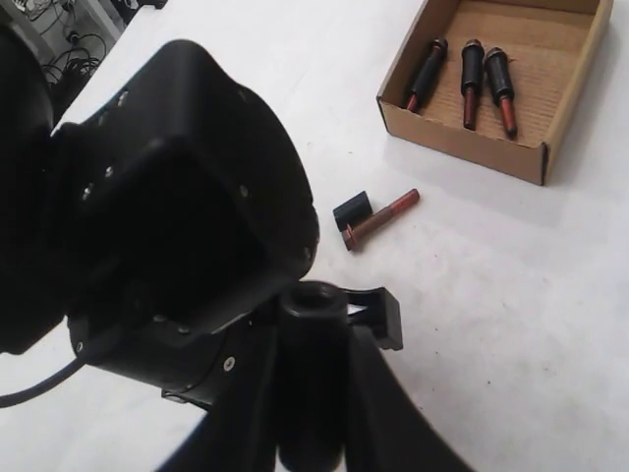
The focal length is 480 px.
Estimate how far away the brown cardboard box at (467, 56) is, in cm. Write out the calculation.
Physical size ≈ 14.2 cm
Edge pixels: (405, 35), (579, 94)
Size in the image = √((579 − 405)² + (94 − 35)²) = 184 px
Distance from the camera = focal length × physical size ÷ size in the image = 480 × 14.2 ÷ 184 = 37.0 cm
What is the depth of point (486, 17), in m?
0.429
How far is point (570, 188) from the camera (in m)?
0.326
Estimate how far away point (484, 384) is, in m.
0.288
